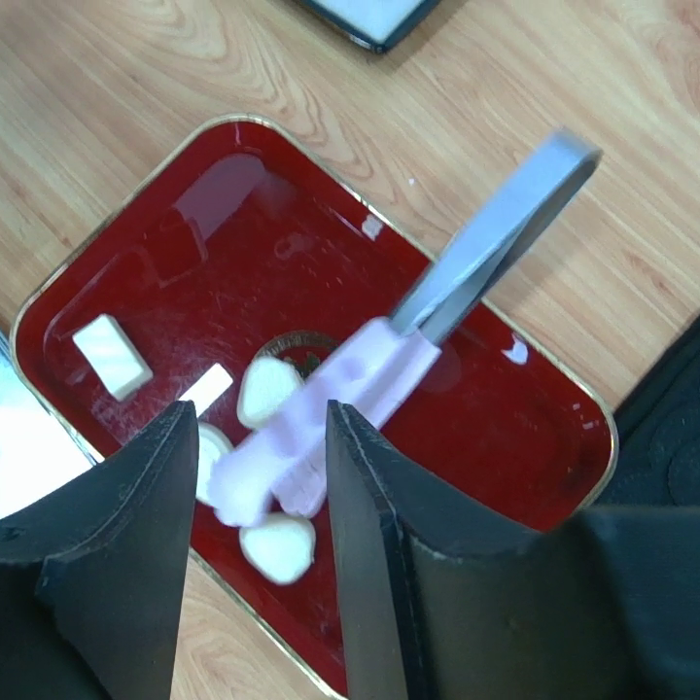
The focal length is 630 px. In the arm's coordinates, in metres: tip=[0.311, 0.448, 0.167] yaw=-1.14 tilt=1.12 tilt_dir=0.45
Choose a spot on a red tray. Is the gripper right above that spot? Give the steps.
Red tray: at (244, 263)
Where the gripper would land: (276, 459)
Error right in the image ≈ -0.015 m
Error up in the image ≈ 0.093 m
Image right, in the arm's axes = (cos(yaw), sin(yaw)) = (cos(-1.14), sin(-1.14)) = (0.418, -0.909)
Image up, in the arm's axes = (-sin(yaw), cos(yaw)) = (0.909, 0.418)
Move = error right × image right + error up × image up = -0.015 × (0.418, -0.909) + 0.093 × (0.909, 0.418) = (0.078, 0.053) m
Target = tip + move = (0.311, 0.448) + (0.078, 0.053) = (0.389, 0.501) m
Length of the move = √(0.078² + 0.053²) = 0.094 m
Lined up (within 0.02 m)? 0.094 ≥ 0.02, so no
